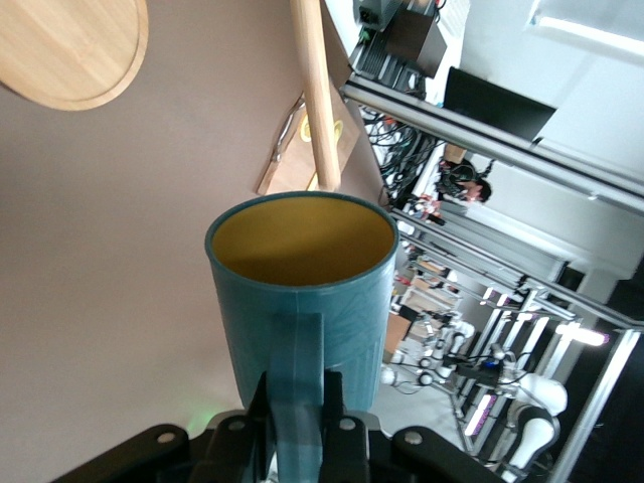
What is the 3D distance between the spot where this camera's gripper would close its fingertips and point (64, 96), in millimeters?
310

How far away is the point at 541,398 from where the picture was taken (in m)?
1.104

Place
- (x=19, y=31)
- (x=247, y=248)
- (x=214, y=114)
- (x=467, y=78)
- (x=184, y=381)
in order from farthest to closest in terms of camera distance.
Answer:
(x=467, y=78) > (x=184, y=381) > (x=214, y=114) > (x=19, y=31) > (x=247, y=248)

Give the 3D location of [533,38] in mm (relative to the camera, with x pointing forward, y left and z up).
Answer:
(2842, -1535, 1523)

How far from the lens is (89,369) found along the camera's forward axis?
49.9 cm

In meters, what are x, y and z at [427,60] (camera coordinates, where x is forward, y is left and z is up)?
(0.782, -0.206, 0.373)

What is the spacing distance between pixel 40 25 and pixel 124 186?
0.169 m

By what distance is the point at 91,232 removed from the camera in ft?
1.328

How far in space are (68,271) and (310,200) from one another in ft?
1.096

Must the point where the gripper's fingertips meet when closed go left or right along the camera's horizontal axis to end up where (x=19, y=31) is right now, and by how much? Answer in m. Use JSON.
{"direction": "left", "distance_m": 0.201}

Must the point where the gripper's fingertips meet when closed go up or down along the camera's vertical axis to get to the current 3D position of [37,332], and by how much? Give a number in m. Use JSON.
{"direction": "down", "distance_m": 0.028}

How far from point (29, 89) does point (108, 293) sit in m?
0.253

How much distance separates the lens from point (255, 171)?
0.641 m

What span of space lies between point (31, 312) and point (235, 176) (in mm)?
314

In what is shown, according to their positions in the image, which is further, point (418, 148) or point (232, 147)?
point (418, 148)

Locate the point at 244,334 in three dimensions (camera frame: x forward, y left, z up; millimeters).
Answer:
(155, 32, -35)

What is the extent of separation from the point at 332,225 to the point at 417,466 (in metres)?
0.122

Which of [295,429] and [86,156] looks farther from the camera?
[86,156]

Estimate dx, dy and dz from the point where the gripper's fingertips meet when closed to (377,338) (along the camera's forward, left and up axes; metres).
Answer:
(0.006, -0.033, 0.022)

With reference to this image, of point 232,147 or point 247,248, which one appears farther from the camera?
point 232,147

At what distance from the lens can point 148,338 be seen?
1.923 ft

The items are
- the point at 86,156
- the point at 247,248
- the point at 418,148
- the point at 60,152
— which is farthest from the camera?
the point at 418,148

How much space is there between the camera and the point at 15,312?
368mm

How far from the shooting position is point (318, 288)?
136mm

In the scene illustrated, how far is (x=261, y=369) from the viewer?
0.160m

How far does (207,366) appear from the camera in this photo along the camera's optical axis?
83.3 centimetres
